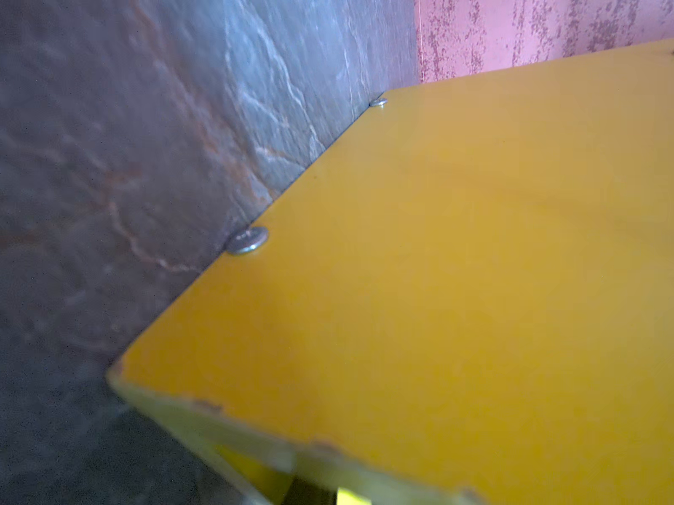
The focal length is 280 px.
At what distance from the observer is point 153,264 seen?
0.059m

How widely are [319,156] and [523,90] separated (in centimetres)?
9.5

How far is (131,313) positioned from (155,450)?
28 mm

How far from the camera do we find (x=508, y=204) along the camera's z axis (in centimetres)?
6.0

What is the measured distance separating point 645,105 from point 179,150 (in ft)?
0.428

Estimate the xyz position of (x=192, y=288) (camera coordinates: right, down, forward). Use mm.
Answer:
(-32, 7, 65)

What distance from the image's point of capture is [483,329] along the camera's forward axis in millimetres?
39

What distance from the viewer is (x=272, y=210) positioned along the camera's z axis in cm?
8.6

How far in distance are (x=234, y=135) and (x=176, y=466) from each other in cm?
7.3

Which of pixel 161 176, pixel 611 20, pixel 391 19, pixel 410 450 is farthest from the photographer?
pixel 611 20

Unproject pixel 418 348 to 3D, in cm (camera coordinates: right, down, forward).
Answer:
(1.2, 1.3, 4.0)

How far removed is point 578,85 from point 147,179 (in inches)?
6.00

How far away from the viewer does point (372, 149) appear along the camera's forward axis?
0.350 ft

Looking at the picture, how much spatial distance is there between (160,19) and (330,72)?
76 millimetres

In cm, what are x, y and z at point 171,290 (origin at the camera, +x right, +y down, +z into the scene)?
(-3.4, 0.7, 6.2)

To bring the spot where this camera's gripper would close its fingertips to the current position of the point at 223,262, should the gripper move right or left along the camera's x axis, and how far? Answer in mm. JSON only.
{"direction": "left", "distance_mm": 33}

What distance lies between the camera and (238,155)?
0.078m

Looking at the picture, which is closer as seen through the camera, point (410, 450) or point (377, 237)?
point (410, 450)

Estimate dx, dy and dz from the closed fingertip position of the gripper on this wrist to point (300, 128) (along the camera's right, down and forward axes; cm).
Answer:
(-1.9, -9.1, 0.7)

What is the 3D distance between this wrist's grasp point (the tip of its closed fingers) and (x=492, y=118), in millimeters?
110

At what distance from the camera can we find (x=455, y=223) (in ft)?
0.195

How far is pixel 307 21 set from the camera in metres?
0.105

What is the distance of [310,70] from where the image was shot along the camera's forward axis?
4.23 inches

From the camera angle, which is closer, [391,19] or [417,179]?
[417,179]

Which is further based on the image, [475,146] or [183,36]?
[475,146]

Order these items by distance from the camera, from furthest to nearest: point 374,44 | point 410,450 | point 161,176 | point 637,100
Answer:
point 374,44
point 637,100
point 161,176
point 410,450

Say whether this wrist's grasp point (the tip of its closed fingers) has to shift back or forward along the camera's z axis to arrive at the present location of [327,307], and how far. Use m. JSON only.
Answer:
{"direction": "back", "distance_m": 0.045}
